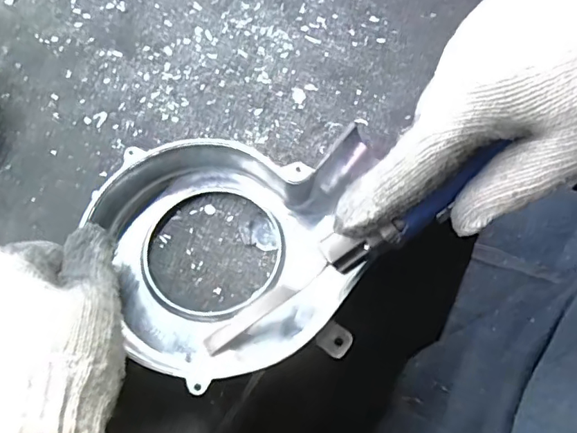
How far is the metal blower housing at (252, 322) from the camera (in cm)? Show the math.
Endpoints: (115, 258), (366, 259)
True size ≈ 14.9 cm
Size in pixels = √((366 − 115)² + (259 − 258)²) = 251 px
Focal length ≈ 520 px
Depth = focal length × true size / size in pixels = 520 × 14.9 / 251 = 30.9 cm
